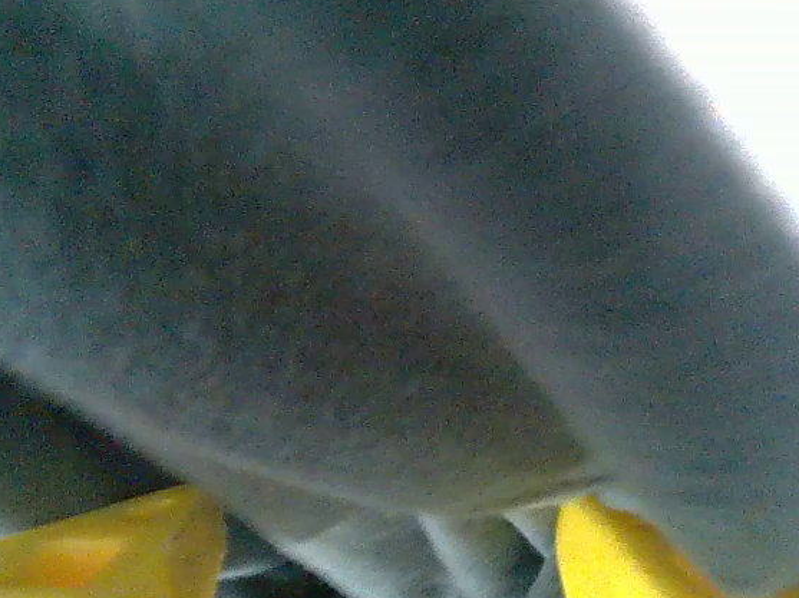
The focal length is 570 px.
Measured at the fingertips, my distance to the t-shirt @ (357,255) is 0.05 m.
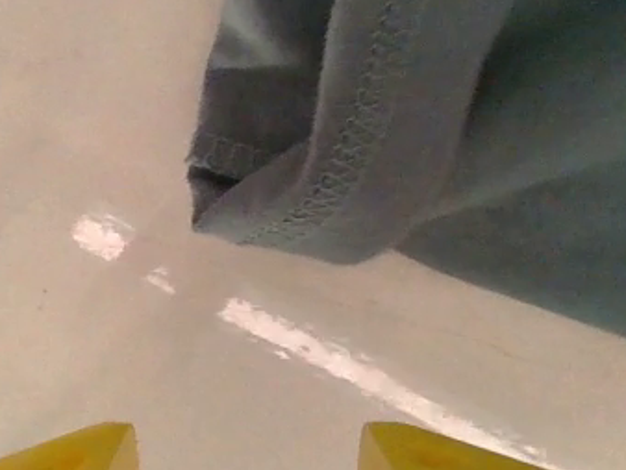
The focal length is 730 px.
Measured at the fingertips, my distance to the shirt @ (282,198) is 0.04 m.
